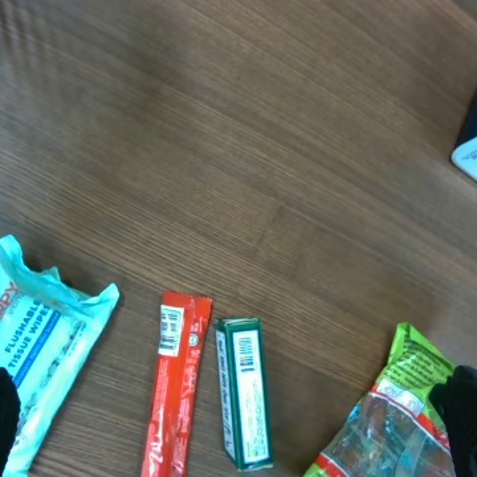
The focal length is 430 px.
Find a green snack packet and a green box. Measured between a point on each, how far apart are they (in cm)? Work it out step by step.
Green snack packet: at (388, 443), depth ≈ 33.6 cm
Green box: at (248, 439), depth ≈ 27.3 cm
Gap in the image plane ≈ 11.7 cm
Depth gap = 33.6 - 27.3 = 6.3 cm
Total distance = √(gap in the image plane² + depth gap²) = √(11.7² + 6.3²) = 13.3 cm
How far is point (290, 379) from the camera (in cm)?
32.6
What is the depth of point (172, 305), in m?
0.296
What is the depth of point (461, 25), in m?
0.425
